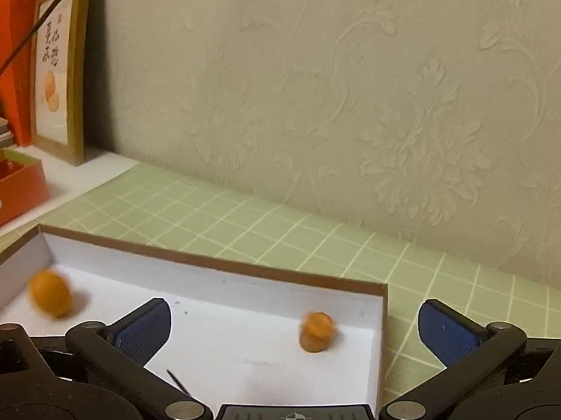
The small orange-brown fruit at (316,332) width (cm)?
roughly 2.6 centimeters

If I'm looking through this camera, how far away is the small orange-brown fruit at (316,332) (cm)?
Close to 24.0 centimeters.

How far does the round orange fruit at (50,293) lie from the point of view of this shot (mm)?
It's about 250 millimeters away.

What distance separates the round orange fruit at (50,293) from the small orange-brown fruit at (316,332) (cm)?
roughly 21.0 centimeters

